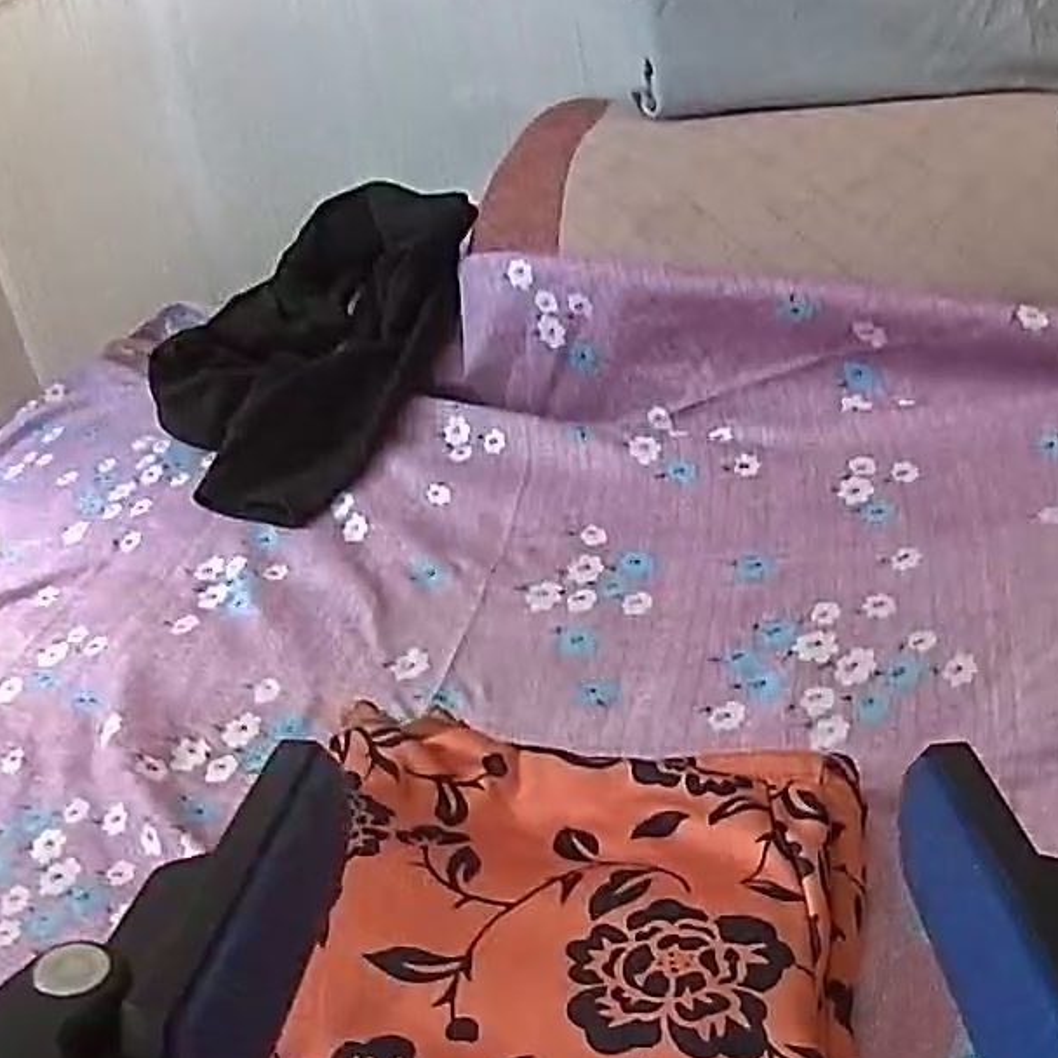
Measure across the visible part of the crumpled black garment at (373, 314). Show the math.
True span ≈ 29.2 cm
Endpoints: (209, 457), (470, 231)
Span in pixels = √((470 − 209)² + (457 − 231)²) = 345 px
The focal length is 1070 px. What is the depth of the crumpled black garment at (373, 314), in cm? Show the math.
Depth = focal length × true span ÷ span in pixels = 1070 × 29.2 ÷ 345 = 90.6 cm
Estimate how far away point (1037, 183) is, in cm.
72.9
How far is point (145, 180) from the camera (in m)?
1.191
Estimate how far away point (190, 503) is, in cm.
81.5
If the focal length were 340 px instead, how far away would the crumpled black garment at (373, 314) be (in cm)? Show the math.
Depth = focal length × true span ÷ span in pixels = 340 × 29.2 ÷ 345 = 28.8 cm
